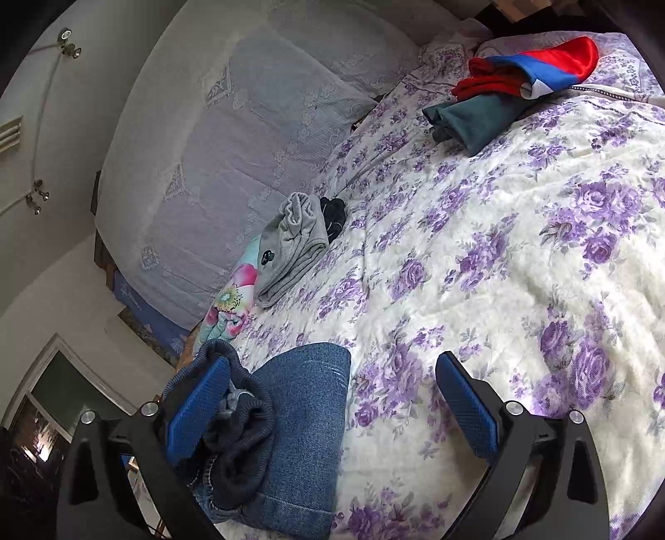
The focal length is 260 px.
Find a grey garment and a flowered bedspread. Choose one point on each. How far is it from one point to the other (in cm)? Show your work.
Grey garment: pixel (294, 241), depth ≈ 51.2 cm
Flowered bedspread: pixel (520, 257), depth ≈ 11.4 cm
Offset in the image plane ≈ 19.7 cm
Depth offset = 51.2 - 11.4 = 39.8 cm
Straight-line distance = √(offset in the image plane² + depth offset²) = √(19.7² + 39.8²) = 44.4 cm
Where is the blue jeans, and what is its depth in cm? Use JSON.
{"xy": [306, 381], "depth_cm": 15.7}
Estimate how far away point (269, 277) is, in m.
0.539
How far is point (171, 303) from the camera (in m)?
1.206
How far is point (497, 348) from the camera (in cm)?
10.0
